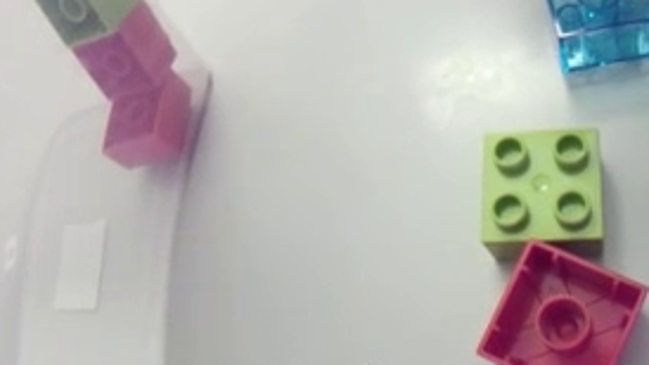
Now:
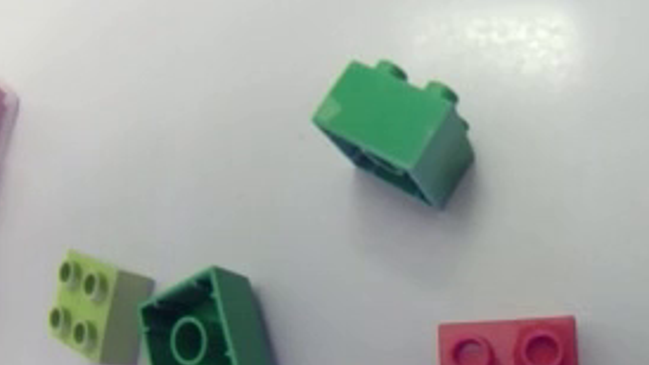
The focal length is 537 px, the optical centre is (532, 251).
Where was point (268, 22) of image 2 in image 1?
out of view
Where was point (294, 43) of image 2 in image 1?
out of view
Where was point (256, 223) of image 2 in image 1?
out of view
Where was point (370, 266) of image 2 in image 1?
out of view
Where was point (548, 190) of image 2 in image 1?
out of view
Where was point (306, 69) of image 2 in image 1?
out of view
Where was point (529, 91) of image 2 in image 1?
out of view
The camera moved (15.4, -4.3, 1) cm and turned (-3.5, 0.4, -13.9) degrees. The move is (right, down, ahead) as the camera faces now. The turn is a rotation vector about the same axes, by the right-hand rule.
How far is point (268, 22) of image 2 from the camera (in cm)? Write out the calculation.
Match in image 1: out of view, so can't triangulate
Depth by eye ≈ 16.8 cm
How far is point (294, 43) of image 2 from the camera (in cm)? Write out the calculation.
Match in image 1: out of view, so can't triangulate
Depth by eye ≈ 16.4 cm
